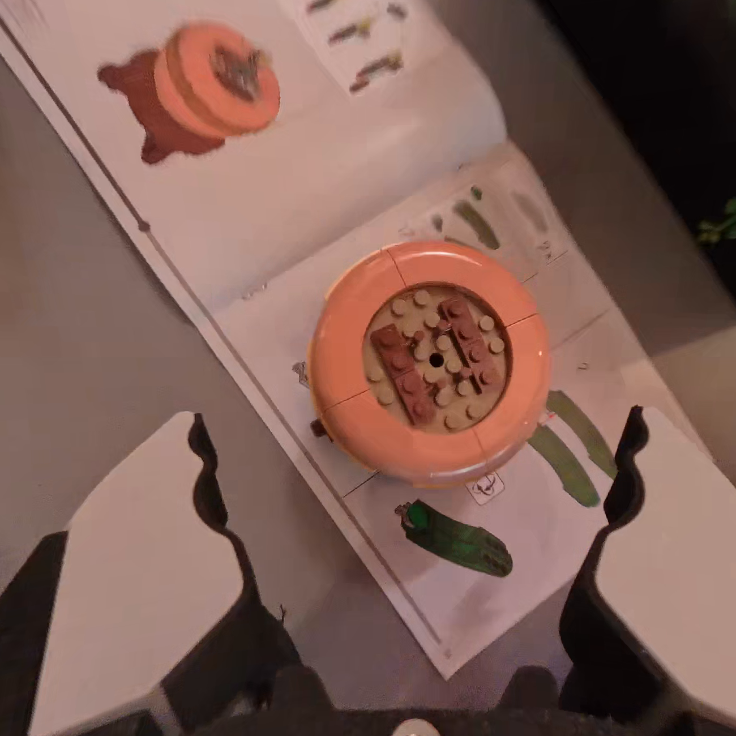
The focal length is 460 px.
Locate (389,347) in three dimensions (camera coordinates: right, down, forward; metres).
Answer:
(0.009, -0.005, 0.145)

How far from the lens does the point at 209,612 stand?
0.066 metres

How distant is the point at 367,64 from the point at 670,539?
0.247m

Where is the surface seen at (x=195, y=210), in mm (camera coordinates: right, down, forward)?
(-73, -66, 226)

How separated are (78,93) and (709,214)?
0.964ft

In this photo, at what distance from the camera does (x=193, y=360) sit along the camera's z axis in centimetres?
21.4

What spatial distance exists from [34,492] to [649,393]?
285 mm

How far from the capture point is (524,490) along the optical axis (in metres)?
0.207

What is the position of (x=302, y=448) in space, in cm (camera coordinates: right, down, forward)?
(-2.7, 3.9, 20.8)

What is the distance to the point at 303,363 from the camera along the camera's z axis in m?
0.216

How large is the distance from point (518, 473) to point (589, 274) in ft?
0.352

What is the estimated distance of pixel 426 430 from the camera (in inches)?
5.65

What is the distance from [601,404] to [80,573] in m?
0.218

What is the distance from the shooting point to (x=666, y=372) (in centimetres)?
22.1

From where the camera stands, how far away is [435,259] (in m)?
0.151

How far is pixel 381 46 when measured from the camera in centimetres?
24.5

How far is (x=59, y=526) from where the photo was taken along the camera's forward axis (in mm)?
199

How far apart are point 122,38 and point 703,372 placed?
1.038ft
